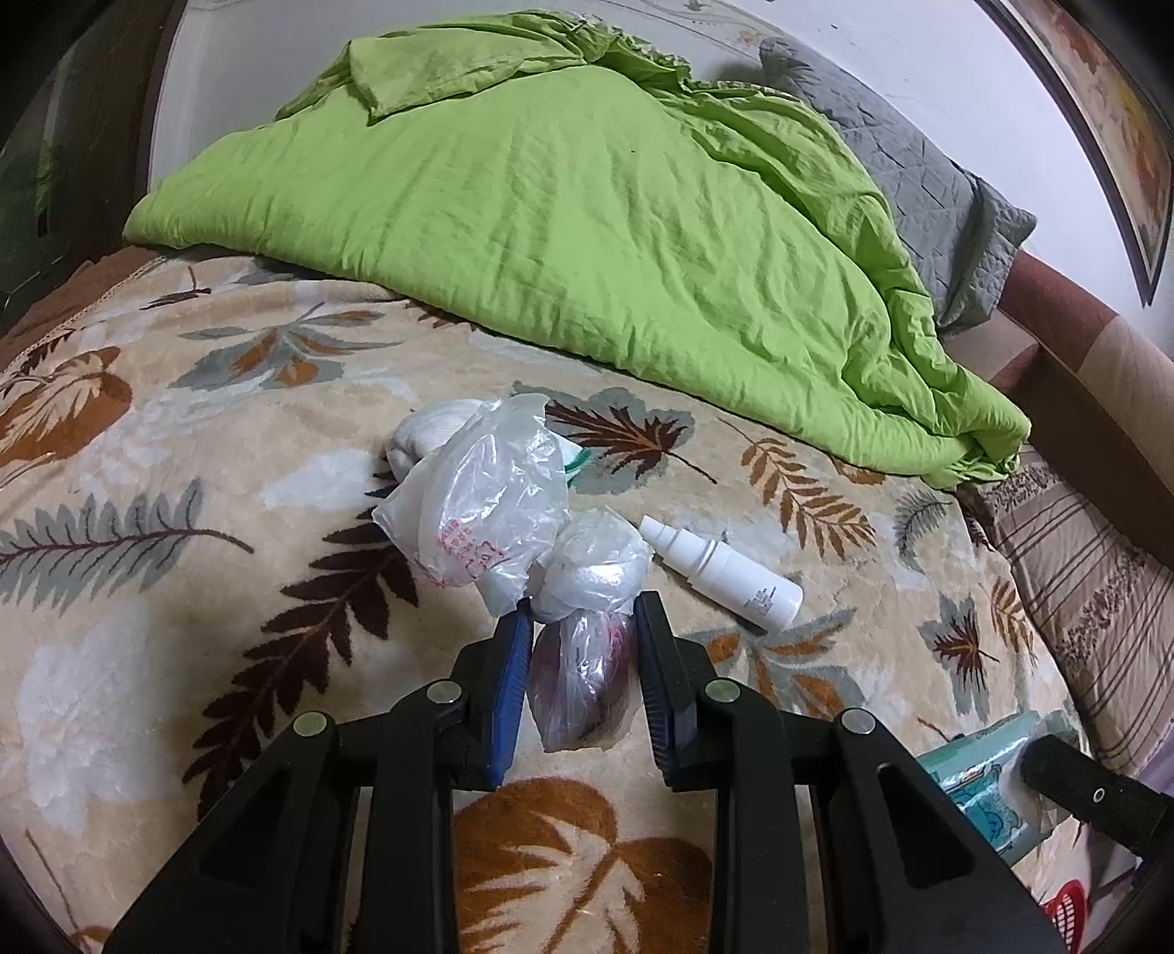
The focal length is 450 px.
Operator: After rotating the photo 90 degrees counterclockwise, is the white spray bottle at pixel (723, 573) lower or higher than the white sock at pixel (430, 434)?
Robot: higher
Operator: If the white spray bottle at pixel (723, 573) were pulled directly toward the white sock at pixel (430, 434), would it move to the right or left in the image?
Robot: left
